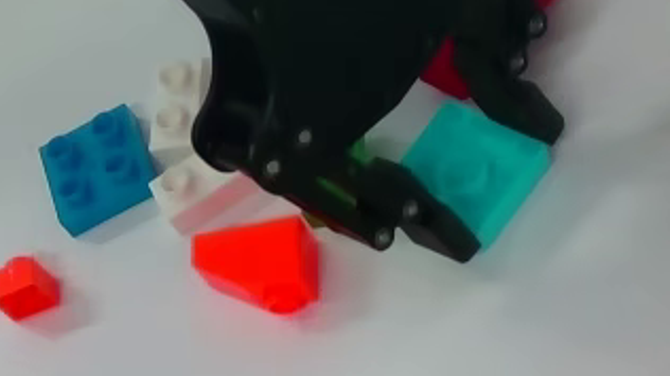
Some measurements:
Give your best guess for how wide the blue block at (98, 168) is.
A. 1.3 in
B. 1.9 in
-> A
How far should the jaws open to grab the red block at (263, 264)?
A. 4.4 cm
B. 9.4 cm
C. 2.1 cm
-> C
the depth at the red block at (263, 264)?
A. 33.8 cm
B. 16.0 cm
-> A
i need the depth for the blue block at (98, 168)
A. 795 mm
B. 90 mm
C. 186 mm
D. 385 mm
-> D
